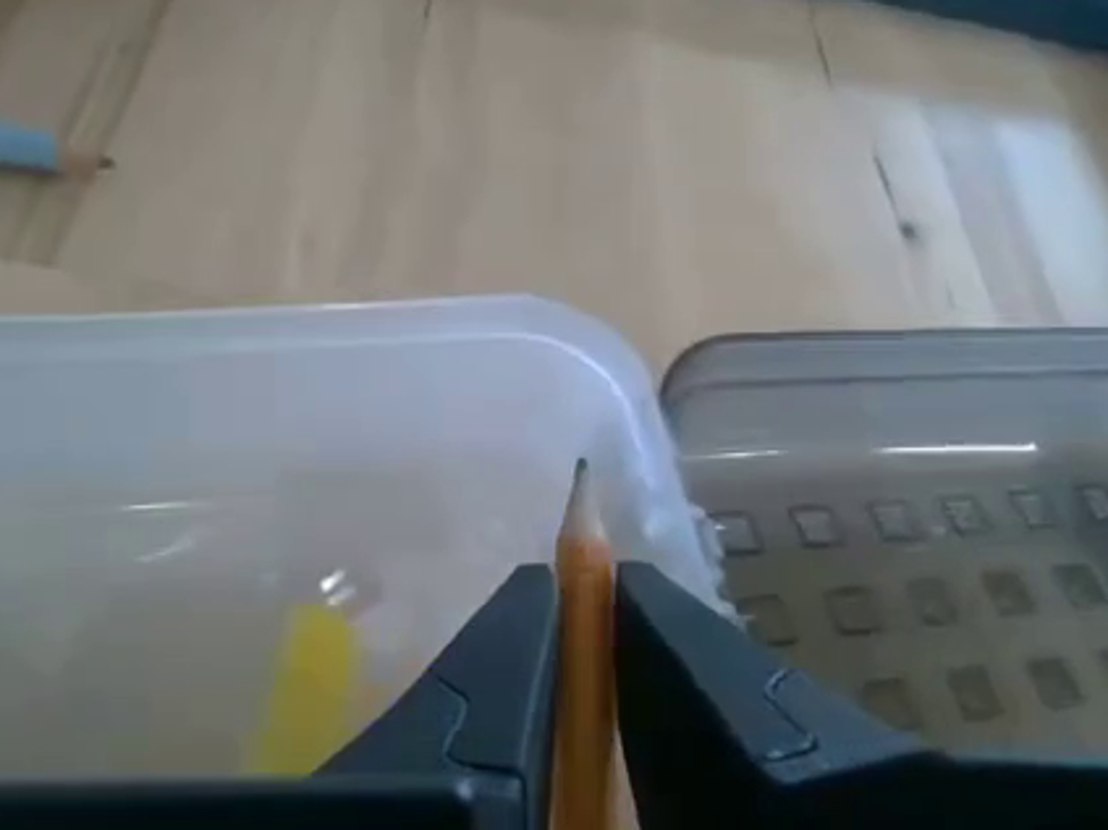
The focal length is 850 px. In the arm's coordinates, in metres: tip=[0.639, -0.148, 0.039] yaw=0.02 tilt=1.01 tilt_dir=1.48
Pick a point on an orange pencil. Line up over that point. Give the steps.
Orange pencil: at (577, 634)
Going straight down, the gripper lands at: (530, 681)
Gap right in the image ≈ -0.003 m
Gap up in the image ≈ -0.011 m (measured parallel to the ground, though from here the point appears above the landing spot)
Image right, in the arm's axes = (cos(yaw), sin(yaw)) = (cos(0.02), sin(0.02)) = (1.000, 0.020)
Image up, in the arm's axes = (-sin(yaw), cos(yaw)) = (-0.020, 1.000)
Move = gap right × image right + gap up × image up = -0.003 × (1.000, 0.020) + (-0.011) × (-0.020, 1.000) = (-0.003, -0.011) m
Target = tip + move = (0.639, -0.148) + (-0.003, -0.011) = (0.636, -0.159) m
Length of the move = √((-0.003)² + (-0.011)²) = 0.011 m
Already lined up (within 0.02 m)? 0.011 < 0.02, so yes
